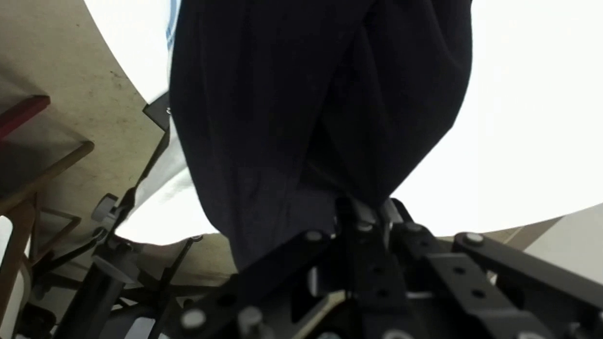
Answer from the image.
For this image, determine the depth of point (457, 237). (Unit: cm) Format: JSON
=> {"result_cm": 12.2}
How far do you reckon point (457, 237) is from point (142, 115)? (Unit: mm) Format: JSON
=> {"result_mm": 1439}
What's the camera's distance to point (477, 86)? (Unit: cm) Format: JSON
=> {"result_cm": 43.9}
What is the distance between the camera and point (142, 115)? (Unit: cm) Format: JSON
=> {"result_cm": 137.5}
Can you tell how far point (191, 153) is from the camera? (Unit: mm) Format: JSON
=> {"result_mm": 186}
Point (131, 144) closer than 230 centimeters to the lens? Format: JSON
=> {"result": true}
